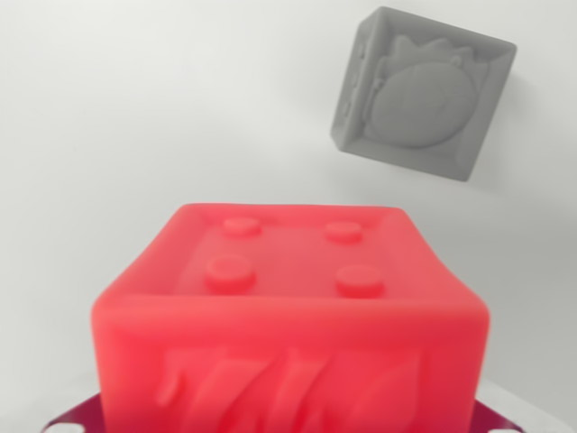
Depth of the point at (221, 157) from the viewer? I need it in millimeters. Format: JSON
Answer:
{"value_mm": 235}
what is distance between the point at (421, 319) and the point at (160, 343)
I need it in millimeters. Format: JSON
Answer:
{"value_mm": 38}
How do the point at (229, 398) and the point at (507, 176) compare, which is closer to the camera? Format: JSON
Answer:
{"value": "point at (229, 398)"}
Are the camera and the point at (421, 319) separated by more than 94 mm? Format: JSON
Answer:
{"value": false}
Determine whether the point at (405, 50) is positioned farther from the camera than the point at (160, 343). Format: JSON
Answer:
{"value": true}
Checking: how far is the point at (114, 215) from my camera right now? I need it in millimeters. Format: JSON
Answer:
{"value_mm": 243}
